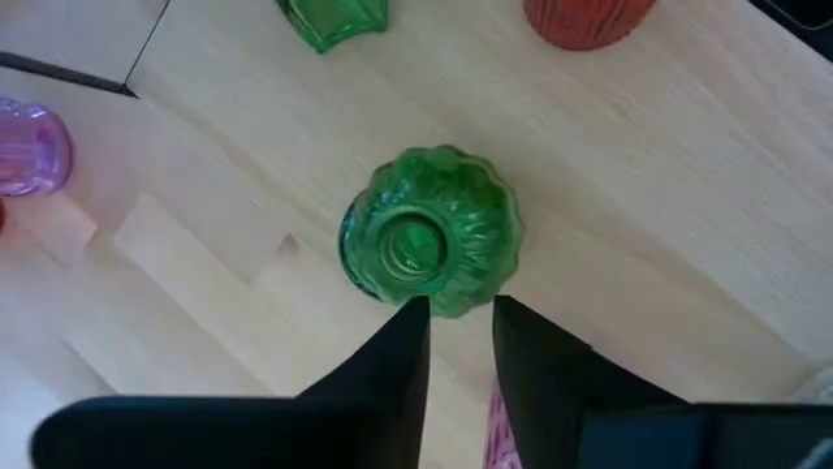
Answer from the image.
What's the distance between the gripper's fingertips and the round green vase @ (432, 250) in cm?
2.8 centimetres.
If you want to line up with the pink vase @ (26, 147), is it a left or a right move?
Left.
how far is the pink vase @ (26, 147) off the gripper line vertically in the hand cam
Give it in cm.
Up 1.9 centimetres.
